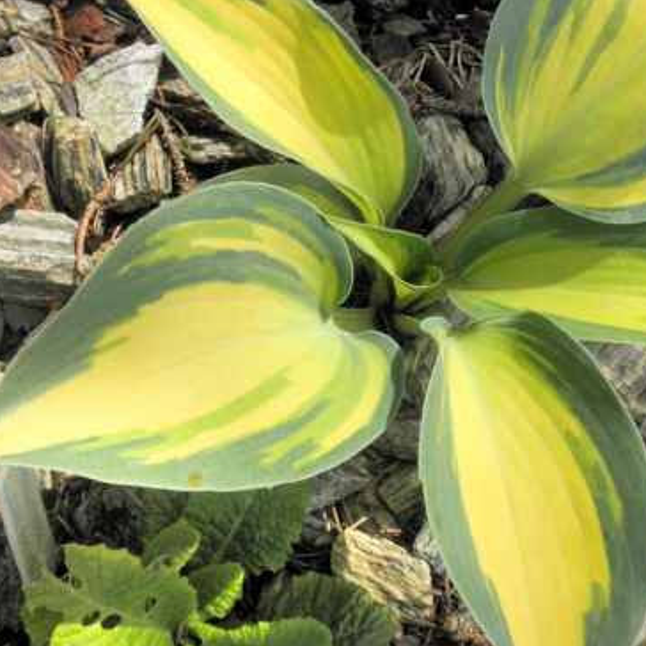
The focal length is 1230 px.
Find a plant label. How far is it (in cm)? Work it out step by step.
Location: (25, 520)
Edges: (11, 467), (38, 577)
Apparent span = sqrt((38 - 11)^2 + (577 - 467)^2) = 113 px
Real span: about 3.7 cm
Distance from the camera = focal length * real span / apparent span = 1230 * 3.7 / 113 = 40.3 cm
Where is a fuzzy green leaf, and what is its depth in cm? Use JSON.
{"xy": [114, 614], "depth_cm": 40.8}
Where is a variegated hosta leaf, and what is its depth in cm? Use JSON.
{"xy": [201, 357], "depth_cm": 36.0}
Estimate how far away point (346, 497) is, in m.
0.462
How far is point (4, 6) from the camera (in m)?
0.521
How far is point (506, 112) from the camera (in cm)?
42.0
